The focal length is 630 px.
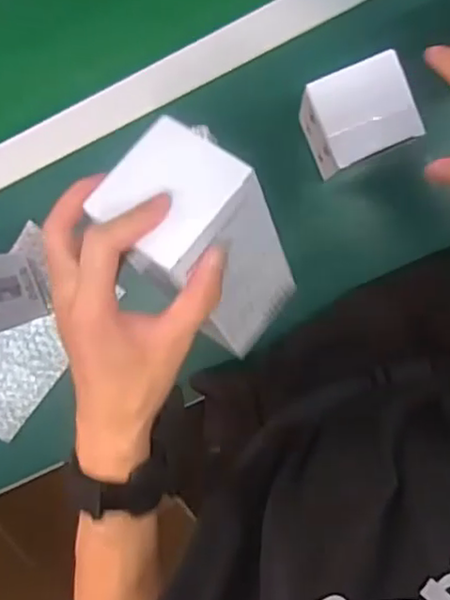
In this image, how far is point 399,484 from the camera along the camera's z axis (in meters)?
0.335

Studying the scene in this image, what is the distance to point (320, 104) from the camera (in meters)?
0.480

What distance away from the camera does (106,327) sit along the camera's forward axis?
0.337 m

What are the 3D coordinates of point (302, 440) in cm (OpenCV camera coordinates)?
(5.3, 9.5, 42.7)

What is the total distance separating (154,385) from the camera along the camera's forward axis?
0.352 m

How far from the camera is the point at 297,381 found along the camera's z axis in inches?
19.73

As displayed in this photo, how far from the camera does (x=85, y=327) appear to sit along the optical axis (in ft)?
1.103

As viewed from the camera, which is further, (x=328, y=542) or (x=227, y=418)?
(x=227, y=418)

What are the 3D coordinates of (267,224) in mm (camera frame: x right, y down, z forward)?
(27, -47, 392)

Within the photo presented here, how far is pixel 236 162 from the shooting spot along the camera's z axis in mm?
345

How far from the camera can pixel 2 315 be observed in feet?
1.964

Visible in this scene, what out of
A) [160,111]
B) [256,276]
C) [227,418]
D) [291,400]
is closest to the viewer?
[256,276]

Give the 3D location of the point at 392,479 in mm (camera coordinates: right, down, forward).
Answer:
(92, 98, 340)

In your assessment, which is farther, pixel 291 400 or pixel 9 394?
pixel 9 394

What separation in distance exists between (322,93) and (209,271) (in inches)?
8.35

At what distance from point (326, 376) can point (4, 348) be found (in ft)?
1.280

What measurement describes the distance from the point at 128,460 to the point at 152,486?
0.123ft

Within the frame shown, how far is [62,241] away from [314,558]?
21.3 centimetres

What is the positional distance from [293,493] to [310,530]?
4.3cm

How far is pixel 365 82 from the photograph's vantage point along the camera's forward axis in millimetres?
475

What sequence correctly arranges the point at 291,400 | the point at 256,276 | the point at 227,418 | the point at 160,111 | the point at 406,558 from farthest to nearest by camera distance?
the point at 160,111, the point at 227,418, the point at 291,400, the point at 256,276, the point at 406,558

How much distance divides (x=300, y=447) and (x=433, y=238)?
0.397 metres
